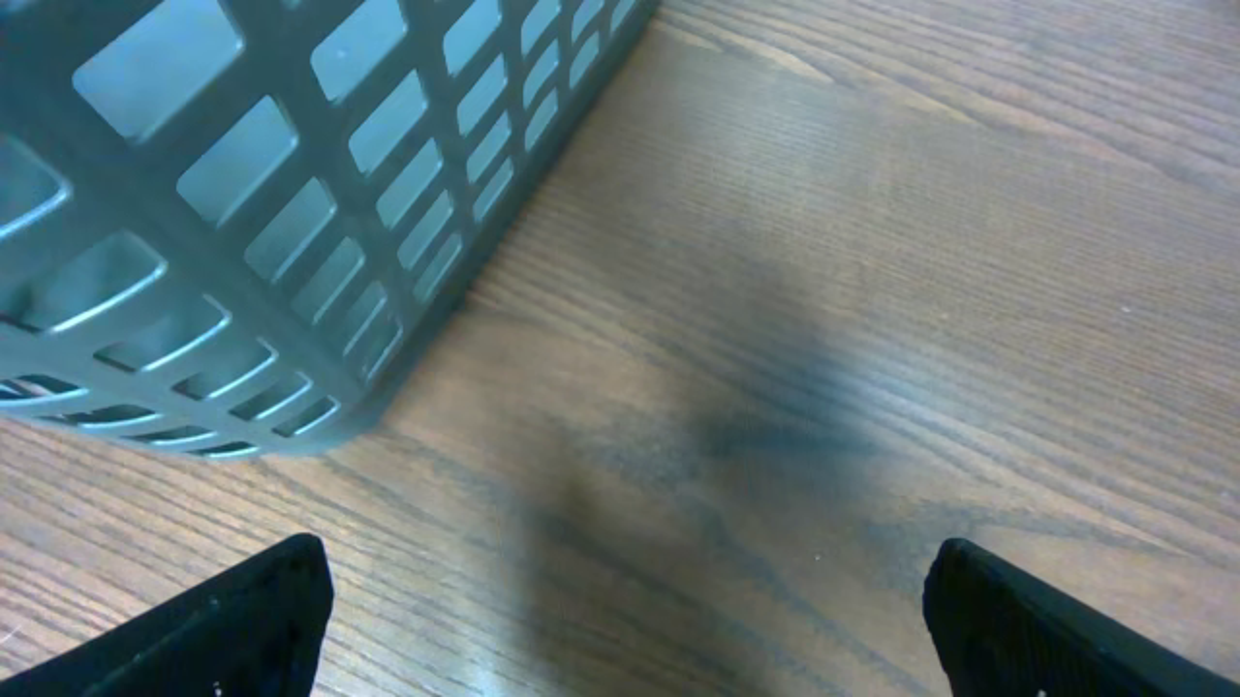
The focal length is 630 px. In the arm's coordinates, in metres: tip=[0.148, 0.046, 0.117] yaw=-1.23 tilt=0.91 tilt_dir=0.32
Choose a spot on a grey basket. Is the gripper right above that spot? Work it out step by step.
Grey basket: at (281, 182)
Going straight down, the gripper lands at: (612, 617)
Gap right in the picture ≈ -0.065 m
Gap up in the picture ≈ 0.070 m
Picture right, in the arm's axes = (cos(yaw), sin(yaw)) = (cos(-1.23), sin(-1.23)) = (0.334, -0.942)
Picture up, in the arm's axes = (-sin(yaw), cos(yaw)) = (0.942, 0.334)
Move = gap right * picture right + gap up * picture up = -0.065 * (0.334, -0.942) + 0.070 * (0.942, 0.334) = (0.044, 0.085) m
New position = tip + move = (0.148, 0.046) + (0.044, 0.085) = (0.192, 0.131) m
Distance to move = sqrt(0.044^2 + 0.085^2) = 0.096 m
Lined up (within 0.02 m)? 0.096 >= 0.02, so no
